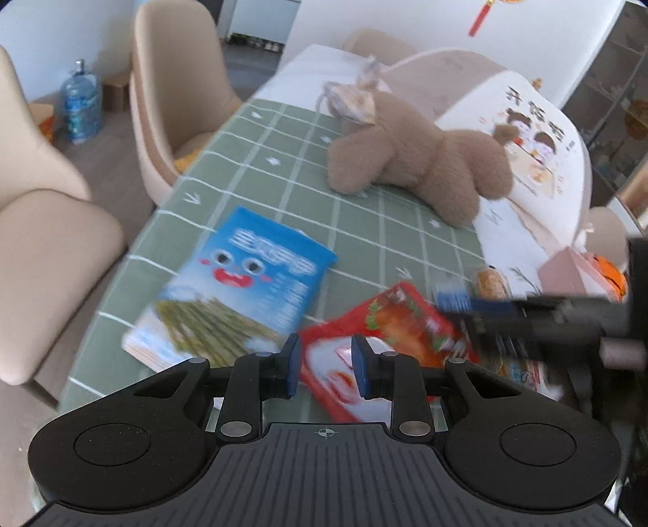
viewer distance to pixel (435, 384)	3.5 inches
the red snack bag z distance from camera	8.1 inches
pink box position in the image	(567, 271)
brown plush toy in frame	YES
